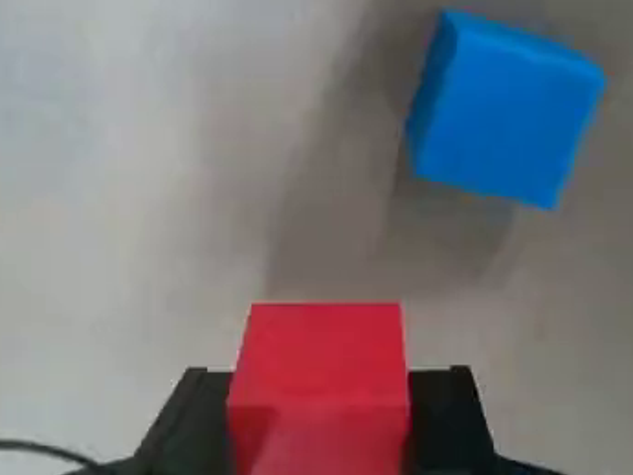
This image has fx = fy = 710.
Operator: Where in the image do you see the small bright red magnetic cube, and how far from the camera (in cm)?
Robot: (320, 413), 12.7cm
